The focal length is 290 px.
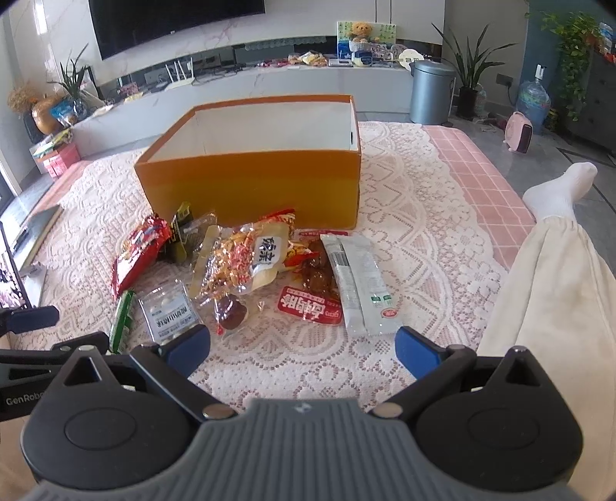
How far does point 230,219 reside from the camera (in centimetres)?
37.9

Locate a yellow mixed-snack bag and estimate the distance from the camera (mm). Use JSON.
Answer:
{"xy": [246, 262], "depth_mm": 288}

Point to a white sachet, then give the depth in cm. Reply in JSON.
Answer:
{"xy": [360, 281], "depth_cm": 30.1}

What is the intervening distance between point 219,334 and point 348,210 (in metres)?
0.208

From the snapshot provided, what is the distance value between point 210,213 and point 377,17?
6.040 ft

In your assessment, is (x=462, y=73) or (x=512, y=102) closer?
(x=462, y=73)

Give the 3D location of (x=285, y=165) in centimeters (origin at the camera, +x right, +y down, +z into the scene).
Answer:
(-2.3, -10.5, 30.7)

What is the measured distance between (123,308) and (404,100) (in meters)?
1.818

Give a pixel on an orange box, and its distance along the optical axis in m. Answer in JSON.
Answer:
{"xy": [250, 189], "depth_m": 0.336}

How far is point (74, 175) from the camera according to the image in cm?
59.8

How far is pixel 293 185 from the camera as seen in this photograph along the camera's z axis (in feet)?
1.070

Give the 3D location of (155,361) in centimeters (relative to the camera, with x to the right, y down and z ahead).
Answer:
(-4.6, 3.0, 7.5)

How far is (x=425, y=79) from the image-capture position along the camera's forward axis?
1.269 m

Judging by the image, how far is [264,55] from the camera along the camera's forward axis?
156.1cm

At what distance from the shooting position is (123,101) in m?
1.509

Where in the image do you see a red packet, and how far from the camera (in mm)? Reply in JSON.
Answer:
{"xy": [310, 310], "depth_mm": 293}

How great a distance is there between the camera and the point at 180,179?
13.01 inches

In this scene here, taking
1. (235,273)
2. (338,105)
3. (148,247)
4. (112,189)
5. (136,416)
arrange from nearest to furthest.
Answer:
1. (136,416)
2. (235,273)
3. (148,247)
4. (338,105)
5. (112,189)

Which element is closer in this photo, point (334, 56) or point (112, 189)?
point (112, 189)

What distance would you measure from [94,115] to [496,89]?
303.7 centimetres

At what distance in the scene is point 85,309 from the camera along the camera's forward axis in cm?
31.4
